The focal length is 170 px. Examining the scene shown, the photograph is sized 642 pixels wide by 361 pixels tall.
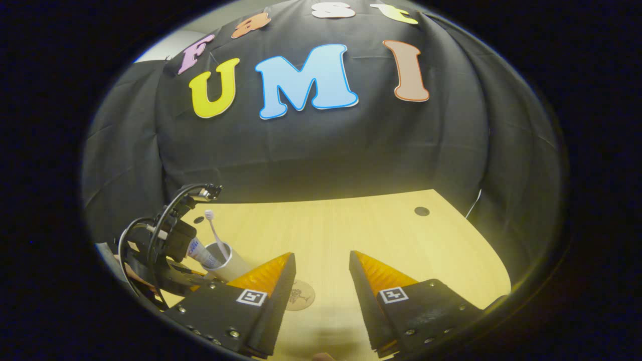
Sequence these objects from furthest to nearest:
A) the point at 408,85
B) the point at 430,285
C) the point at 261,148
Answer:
1. the point at 261,148
2. the point at 408,85
3. the point at 430,285

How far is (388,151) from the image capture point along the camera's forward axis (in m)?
0.514

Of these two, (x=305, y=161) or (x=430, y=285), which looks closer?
(x=430, y=285)

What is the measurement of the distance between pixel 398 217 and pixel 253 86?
2.525 ft

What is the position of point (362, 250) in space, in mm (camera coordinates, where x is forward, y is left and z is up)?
(364, -103, -189)

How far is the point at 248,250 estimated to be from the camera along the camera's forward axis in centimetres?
39.9

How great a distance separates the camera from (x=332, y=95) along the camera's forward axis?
0.454m

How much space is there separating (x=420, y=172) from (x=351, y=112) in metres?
0.357

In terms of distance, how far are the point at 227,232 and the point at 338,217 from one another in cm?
39.5

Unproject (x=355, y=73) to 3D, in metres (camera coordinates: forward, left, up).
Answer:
(0.401, -0.113, 0.413)

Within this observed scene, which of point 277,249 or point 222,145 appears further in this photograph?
point 222,145

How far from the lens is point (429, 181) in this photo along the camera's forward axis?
541mm

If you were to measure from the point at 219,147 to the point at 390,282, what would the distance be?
0.786 metres

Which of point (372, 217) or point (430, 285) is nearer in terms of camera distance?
point (430, 285)

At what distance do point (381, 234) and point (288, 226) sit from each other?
289mm

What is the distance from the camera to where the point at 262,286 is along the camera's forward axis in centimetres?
8.4

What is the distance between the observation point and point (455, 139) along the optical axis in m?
0.426

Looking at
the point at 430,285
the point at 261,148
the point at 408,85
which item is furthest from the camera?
the point at 261,148

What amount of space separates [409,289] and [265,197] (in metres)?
0.684

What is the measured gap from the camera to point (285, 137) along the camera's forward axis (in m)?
0.562

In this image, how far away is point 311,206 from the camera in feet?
1.931

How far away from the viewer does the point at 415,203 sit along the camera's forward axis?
499 mm

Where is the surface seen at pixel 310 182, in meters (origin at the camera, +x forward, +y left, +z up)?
(0.614, 0.041, 0.011)
